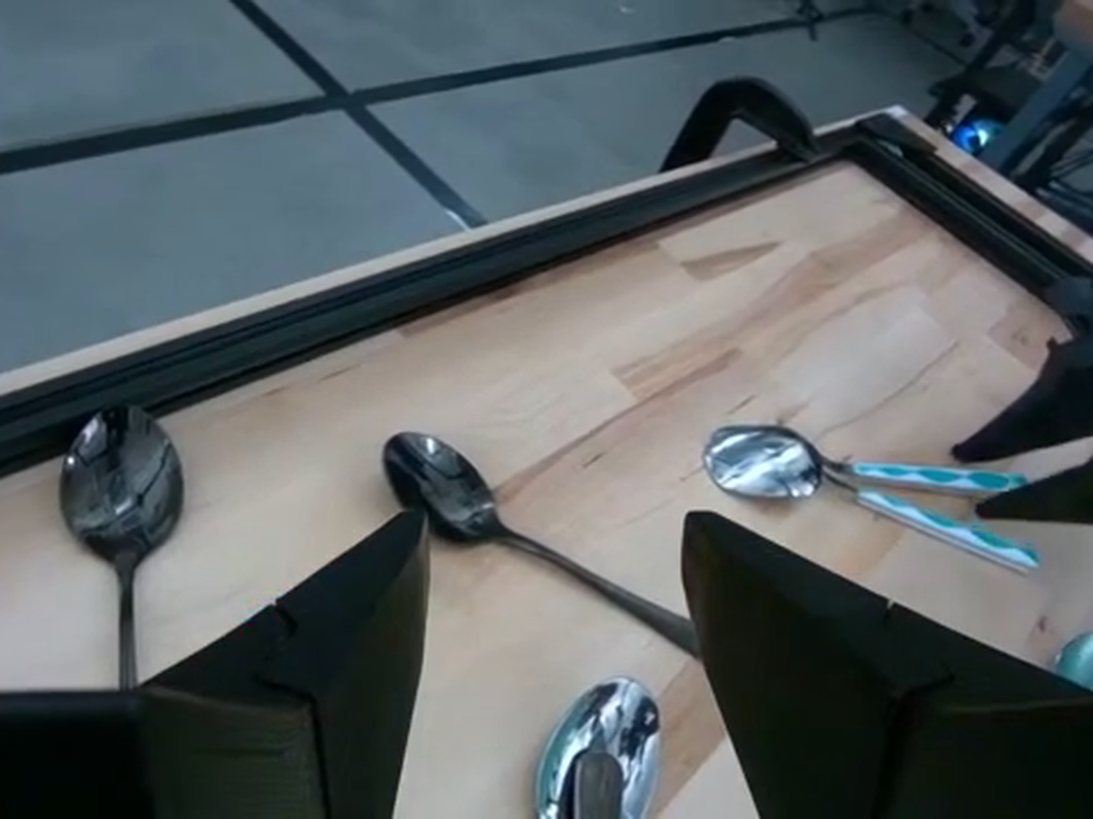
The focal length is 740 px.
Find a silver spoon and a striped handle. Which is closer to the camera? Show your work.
Silver spoon: pixel (609, 724), depth ≈ 24.4 cm
Striped handle: pixel (993, 547), depth ≈ 37.5 cm
Depths: 24.4 < 37.5
Answer: silver spoon
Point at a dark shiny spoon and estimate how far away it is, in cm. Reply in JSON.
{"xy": [438, 485], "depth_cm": 28.4}
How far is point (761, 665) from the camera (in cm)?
8.1
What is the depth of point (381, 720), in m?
0.08
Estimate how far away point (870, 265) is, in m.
0.53
